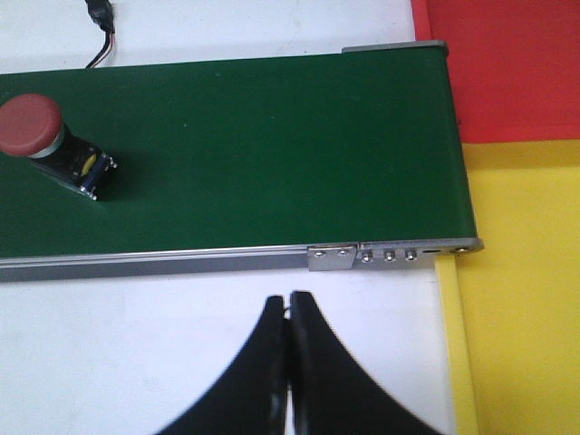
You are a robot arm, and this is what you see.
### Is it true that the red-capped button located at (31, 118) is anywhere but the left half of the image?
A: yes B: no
B: no

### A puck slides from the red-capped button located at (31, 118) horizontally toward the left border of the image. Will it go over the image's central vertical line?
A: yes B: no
B: no

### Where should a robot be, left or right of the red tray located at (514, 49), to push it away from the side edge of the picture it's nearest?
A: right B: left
A: right

